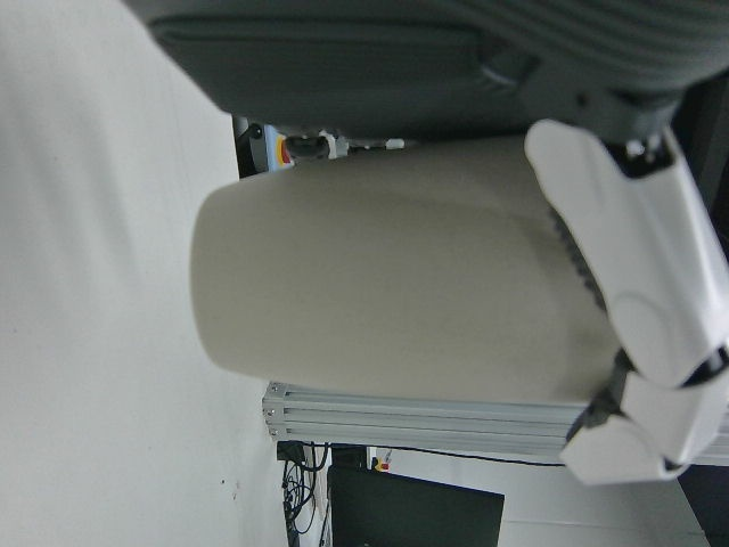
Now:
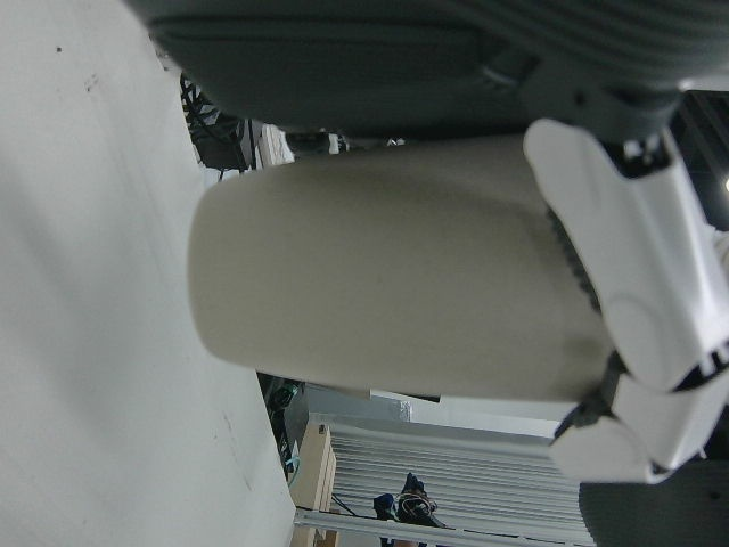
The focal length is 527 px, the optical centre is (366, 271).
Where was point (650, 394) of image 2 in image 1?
moved
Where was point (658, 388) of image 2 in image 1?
moved
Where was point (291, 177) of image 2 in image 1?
moved
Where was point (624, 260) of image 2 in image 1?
moved
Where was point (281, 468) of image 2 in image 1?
out of view
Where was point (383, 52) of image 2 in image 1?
on the gripper
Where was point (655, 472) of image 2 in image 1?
on the gripper
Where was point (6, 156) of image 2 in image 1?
out of view
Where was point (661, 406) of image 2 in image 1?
moved
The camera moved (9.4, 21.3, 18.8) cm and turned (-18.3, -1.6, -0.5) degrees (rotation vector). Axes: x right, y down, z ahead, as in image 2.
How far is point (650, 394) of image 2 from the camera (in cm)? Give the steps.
In image 1: it moved, so can't triangulate
Estimated depth ≈ 8.7 cm
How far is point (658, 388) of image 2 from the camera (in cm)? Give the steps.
In image 1: it moved, so can't triangulate
Estimated depth ≈ 8.5 cm
